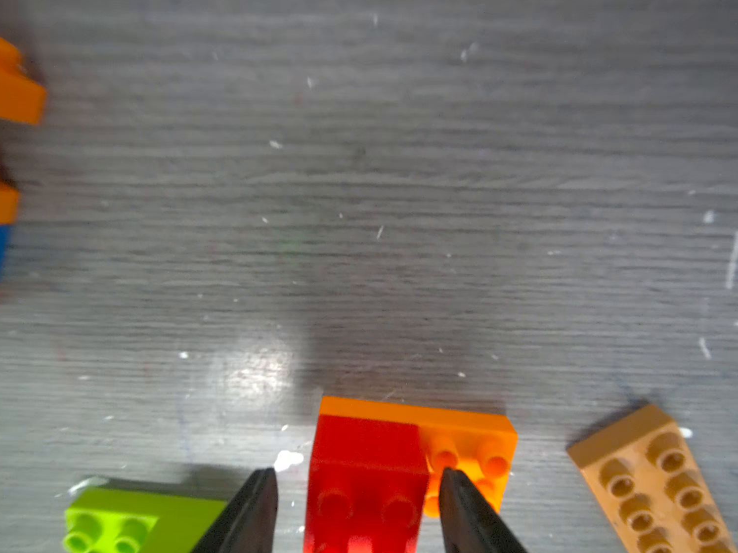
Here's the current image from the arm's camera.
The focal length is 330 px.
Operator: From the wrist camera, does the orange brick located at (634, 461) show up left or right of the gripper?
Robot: Right
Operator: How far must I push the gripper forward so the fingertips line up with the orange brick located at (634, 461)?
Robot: ~1.0cm
